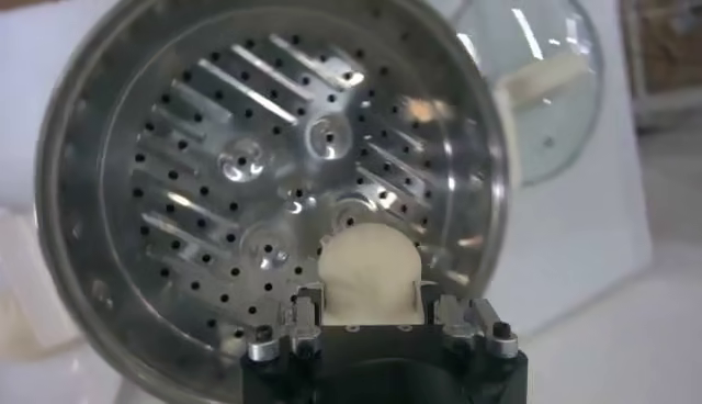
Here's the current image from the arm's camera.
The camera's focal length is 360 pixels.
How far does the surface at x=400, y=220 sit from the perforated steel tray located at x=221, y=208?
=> 15.3 centimetres
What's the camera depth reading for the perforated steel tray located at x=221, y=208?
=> 27.9 centimetres
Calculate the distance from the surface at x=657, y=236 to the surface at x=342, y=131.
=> 78.0 centimetres
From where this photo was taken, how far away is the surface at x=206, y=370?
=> 25.5 centimetres
